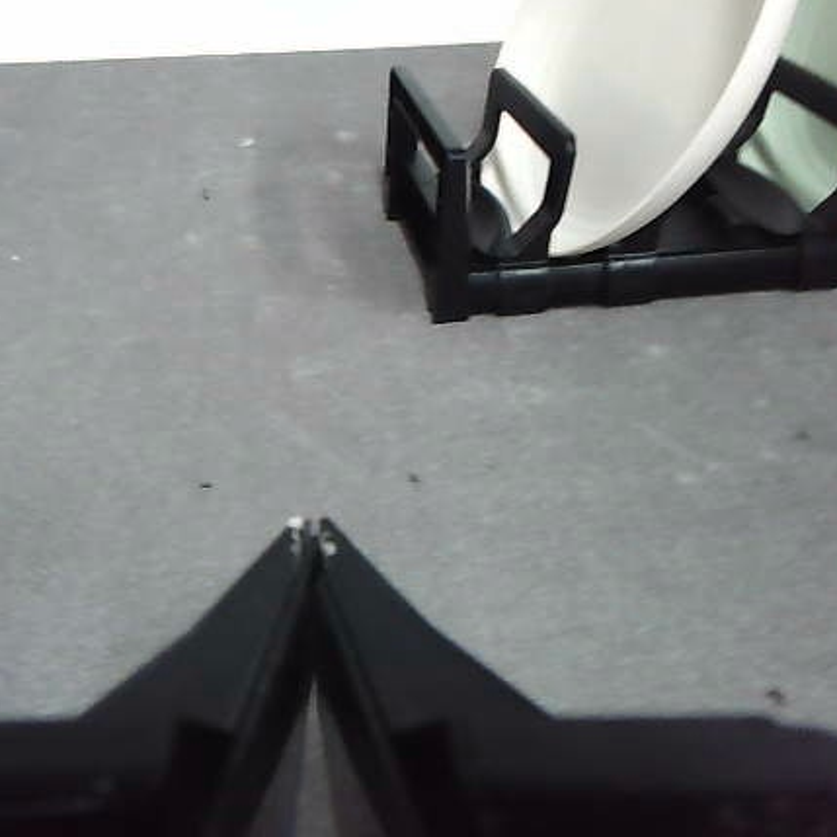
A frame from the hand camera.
To hold on to the part of the rack at (736, 233) with a single half-width crop, which side should I cut away, left or right?

Left

If you cut the picture in two and binned the half with the part of the plate at (650, 26), which half, left or right, did you bin?

Right

